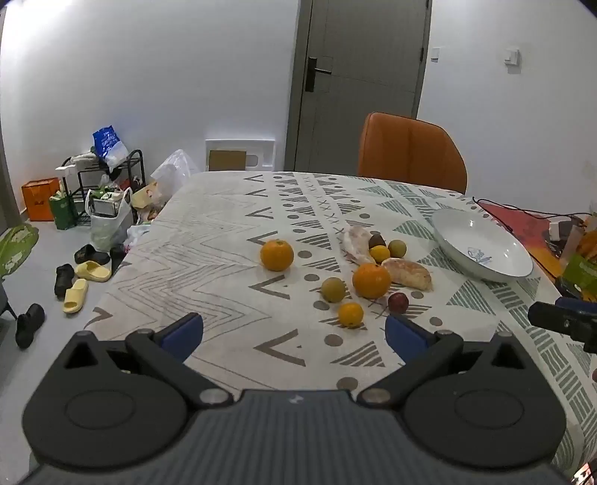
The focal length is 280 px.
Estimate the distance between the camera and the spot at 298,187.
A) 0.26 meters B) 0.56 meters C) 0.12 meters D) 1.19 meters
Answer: B
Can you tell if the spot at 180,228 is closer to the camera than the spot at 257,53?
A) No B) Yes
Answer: B
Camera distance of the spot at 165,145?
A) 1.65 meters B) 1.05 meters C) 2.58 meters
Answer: A
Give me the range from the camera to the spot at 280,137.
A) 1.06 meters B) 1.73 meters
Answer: B
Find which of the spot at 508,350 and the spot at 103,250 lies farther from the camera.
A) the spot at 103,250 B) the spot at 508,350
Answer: A
